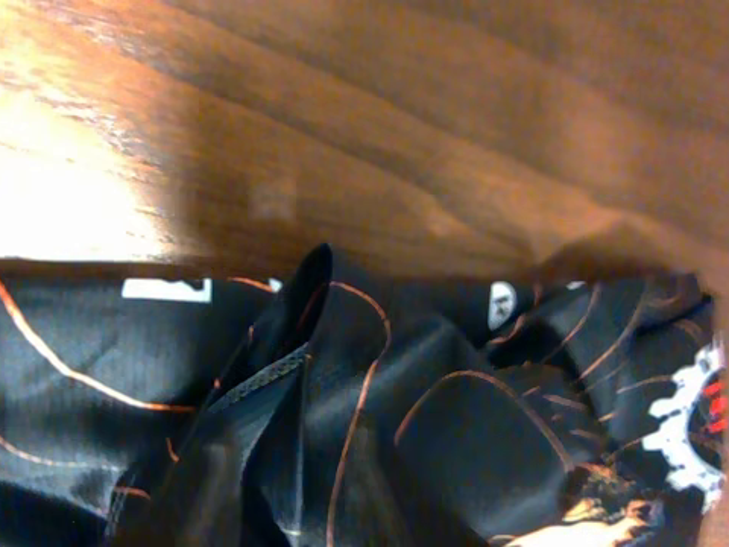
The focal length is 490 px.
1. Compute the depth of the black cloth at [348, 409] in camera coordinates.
0.110 meters.
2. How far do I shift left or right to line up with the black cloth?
Right 0.013 meters.
